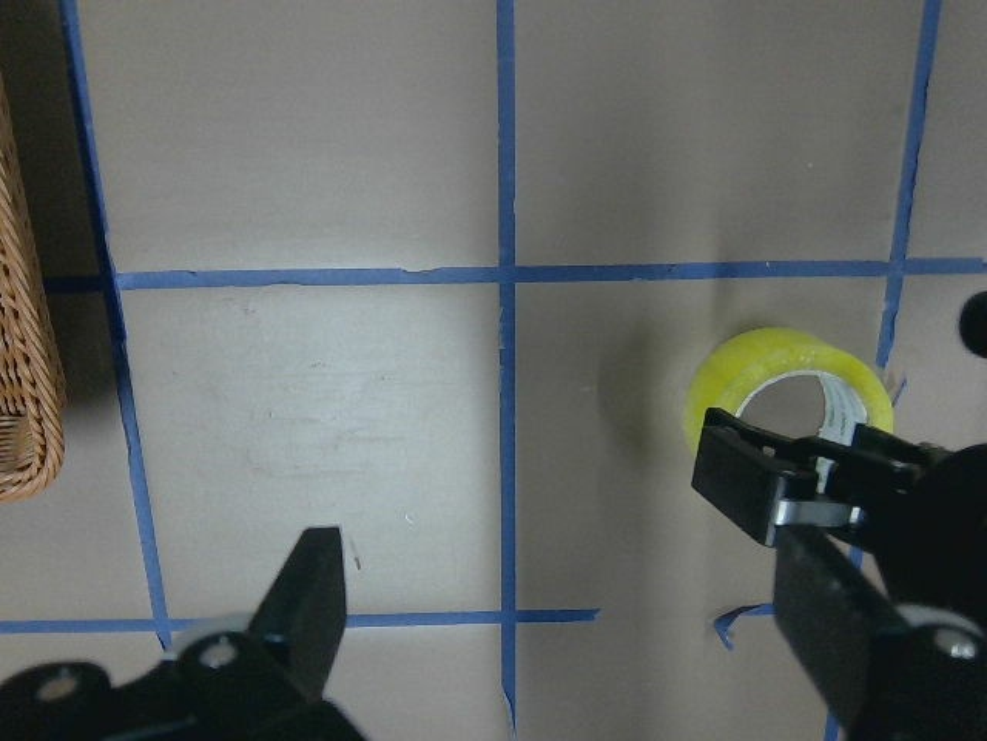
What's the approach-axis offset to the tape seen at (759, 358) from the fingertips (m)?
That'd be 0.257 m.
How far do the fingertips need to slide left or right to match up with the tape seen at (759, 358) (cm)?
12.6 cm right or so.
